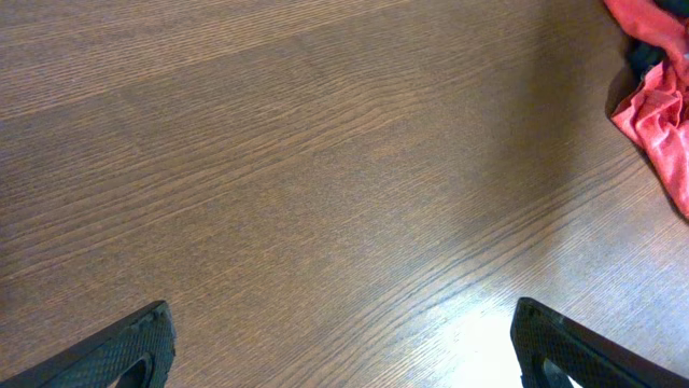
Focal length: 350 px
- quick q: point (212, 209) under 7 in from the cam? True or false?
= False
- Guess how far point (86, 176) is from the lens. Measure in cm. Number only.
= 24.0
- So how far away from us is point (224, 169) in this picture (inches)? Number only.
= 10.5
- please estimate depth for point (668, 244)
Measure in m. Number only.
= 0.388
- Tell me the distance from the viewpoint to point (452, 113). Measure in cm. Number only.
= 34.1
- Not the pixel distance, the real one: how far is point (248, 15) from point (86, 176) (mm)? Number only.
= 181
